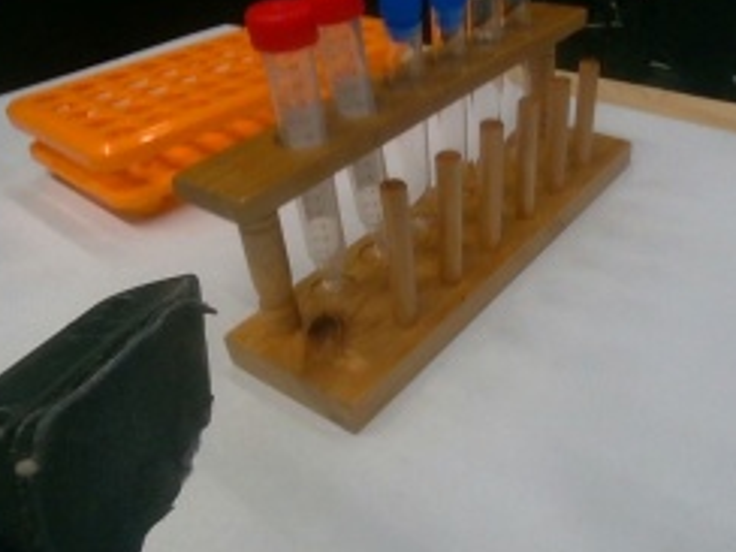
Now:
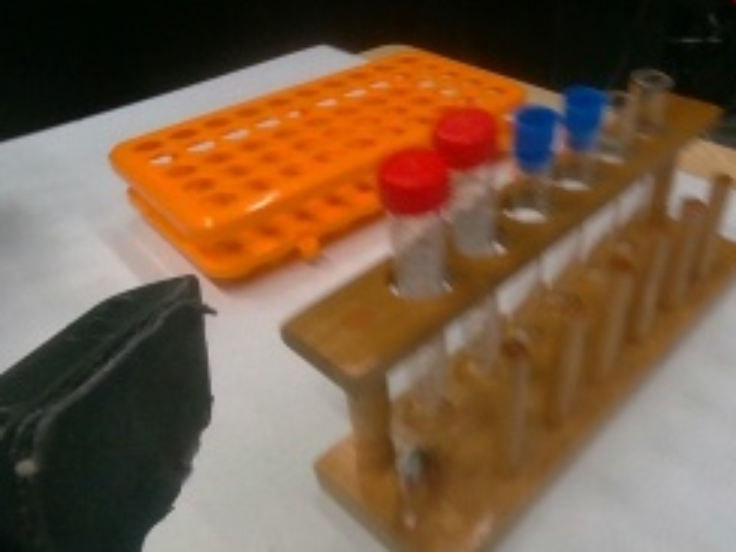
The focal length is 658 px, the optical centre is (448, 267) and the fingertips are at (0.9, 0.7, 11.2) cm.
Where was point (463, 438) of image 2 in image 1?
[365, 302]
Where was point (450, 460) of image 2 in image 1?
[354, 318]
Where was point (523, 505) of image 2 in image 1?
[425, 348]
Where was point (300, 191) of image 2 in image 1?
[195, 122]
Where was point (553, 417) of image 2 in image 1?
[447, 276]
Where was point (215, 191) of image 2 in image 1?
[113, 127]
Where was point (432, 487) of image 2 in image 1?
[337, 341]
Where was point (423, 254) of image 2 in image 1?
[302, 102]
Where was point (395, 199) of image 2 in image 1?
[264, 37]
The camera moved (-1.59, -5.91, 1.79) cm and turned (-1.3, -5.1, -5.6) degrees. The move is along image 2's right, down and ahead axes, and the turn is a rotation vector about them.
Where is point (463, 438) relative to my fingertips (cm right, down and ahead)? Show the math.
Match in image 1: (365, 302)
Lens distortion: small
Corrected for the turn = (365, 302) rotated by (1.3, 5.1, 5.6) degrees = (422, 282)
Parallax in y = 282 − 438 = -156 px
Pixels from centre = 282 − 267 = 15 px
Depth = (focal length × move down − pixels from centre × move ahead) / parallax = (658 × (-5.91) − 15 × 1.79) / (-156) = (-3888.78 − 26.85) / (-156) = -3915.63 / (-156) = 25.1 cm
Right of the camera = (x − centre x) × depth / focal length = (463 − 448) × 25.1 / 658 = 0.6 cm
Down from the camera = (y − centre y) × depth / focal length = (438 − 267) × 25.1 / 658 = 6.5 cm
Offset = (right, down, depth) − fingertips = (0.6, 6.5, 25.1) − (0.9, 0.7, 11.2) = (-0.3, 5.8, 13.9) cm
Between the fingers? no
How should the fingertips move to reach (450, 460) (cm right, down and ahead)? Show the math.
Match in image 1: (354, 318)
Lens distortion: small
Corrected for the turn = (354, 318) rotated by (1.3, 5.1, 5.6) degrees = (409, 296)
Parallax in y = 296 − 460 = -164 px
Pixels from centre = 296 − 267 = 29 px
Depth = (focal length × move down − pixels from centre × move ahead) / parallax = (658 × (-5.91) − 29 × 1.79) / (-164) = (-3888.78 − 51.91) / (-164) = -3940.69 / (-164) = 24.0 cm
Right of the camera = (x − centre x) × depth / focal length = (450 − 448) × 24.0 / 658 = 0.1 cm
Down from the camera = (y − centre y) × depth / focal length = (460 − 267) × 24.0 / 658 = 7.0 cm
Offset = (right, down, depth) − fingertips = (0.1, 7.0, 24.0) − (0.9, 0.7, 11.2) = (-0.8, 6.3, 12.8) cm
Between the fingers? no
